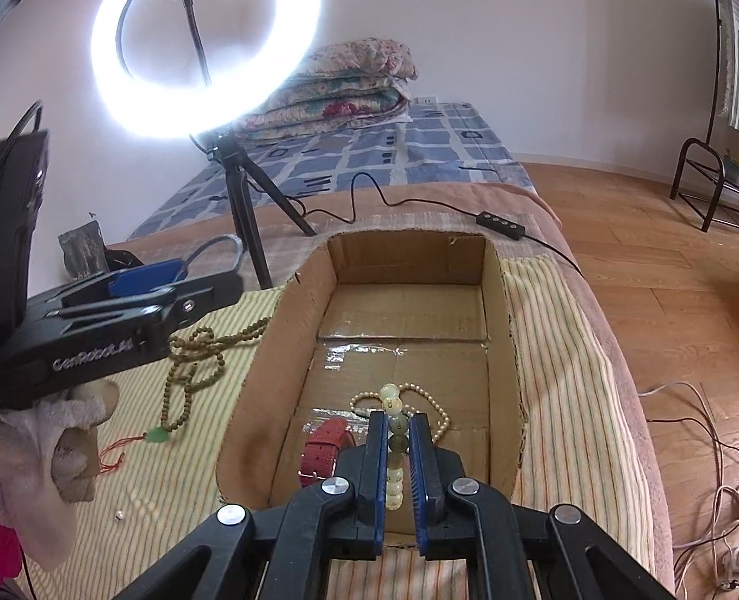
Can you estimate how far the surface at 178,143 is from the surface at 225,420? Answer: approximately 108.1 cm
Distance of the surface at 254,258 relative to the surface at 305,141? Answer: approximately 76.1 cm
Which is further off, the surface at 497,197 or the surface at 561,164? Answer: the surface at 561,164
Of the surface at 178,143 and the surface at 225,420, which has the smaller depth? Answer: the surface at 225,420
